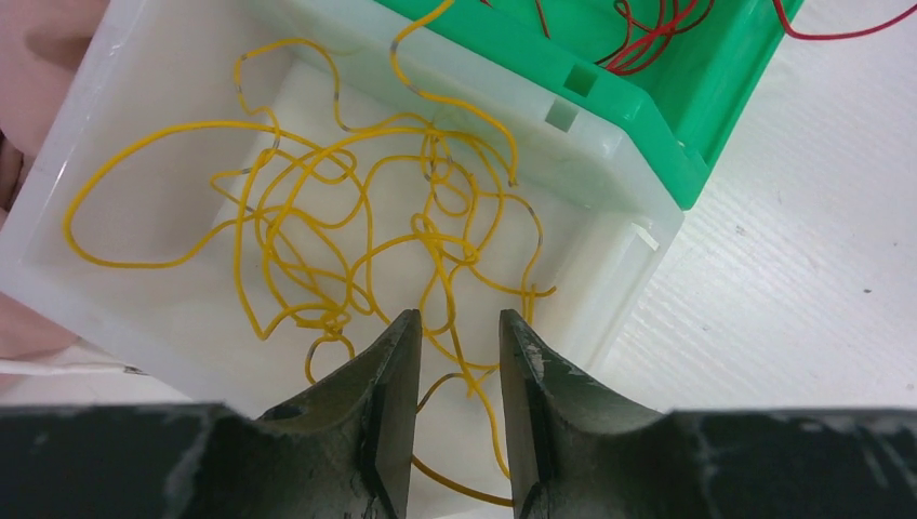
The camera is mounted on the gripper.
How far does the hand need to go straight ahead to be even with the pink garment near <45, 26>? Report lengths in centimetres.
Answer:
6.3
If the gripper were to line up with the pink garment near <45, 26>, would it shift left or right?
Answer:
left
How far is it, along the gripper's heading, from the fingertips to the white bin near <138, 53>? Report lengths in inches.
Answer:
1.9
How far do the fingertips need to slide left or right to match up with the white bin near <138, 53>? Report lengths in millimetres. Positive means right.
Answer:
-89
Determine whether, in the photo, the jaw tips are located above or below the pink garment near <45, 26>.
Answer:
below
